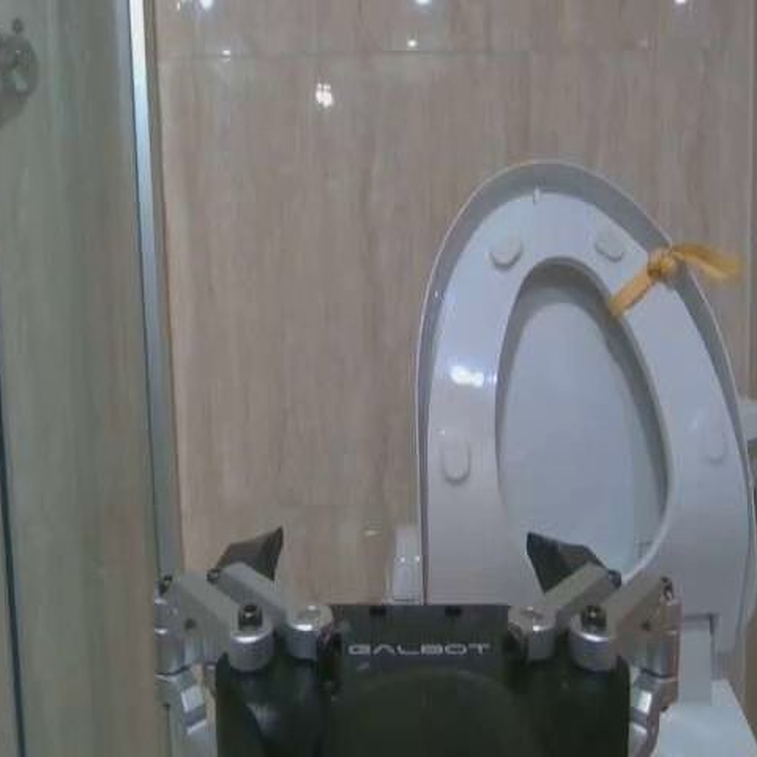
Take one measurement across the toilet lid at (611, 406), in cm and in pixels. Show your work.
Physical size ≈ 36.3 cm
Opposite edges: (418, 406), (734, 406)
Size in the image = 734 − 418 = 316 px
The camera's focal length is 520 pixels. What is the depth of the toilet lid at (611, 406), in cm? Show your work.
Depth = focal length × physical size / size in the image = 520 × 36.3 / 316 = 59.7 cm
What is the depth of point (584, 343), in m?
0.65
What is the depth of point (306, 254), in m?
0.90
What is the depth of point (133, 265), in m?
0.84
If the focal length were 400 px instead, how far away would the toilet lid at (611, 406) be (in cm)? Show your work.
Depth = focal length × physical size / size in the image = 400 × 36.3 / 316 = 45.9 cm
